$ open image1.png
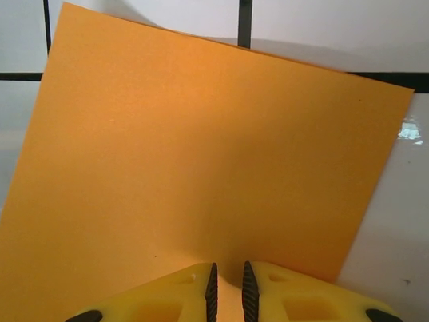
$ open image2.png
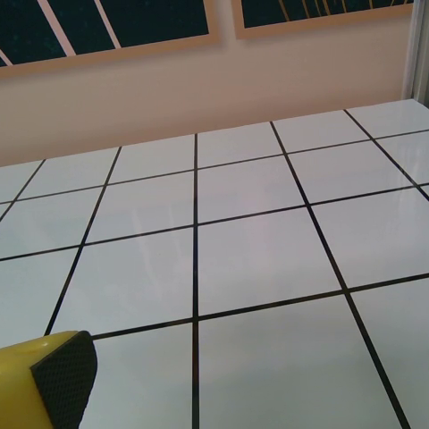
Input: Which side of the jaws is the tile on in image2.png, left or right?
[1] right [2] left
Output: 1
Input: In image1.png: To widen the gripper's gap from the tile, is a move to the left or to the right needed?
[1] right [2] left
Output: 1
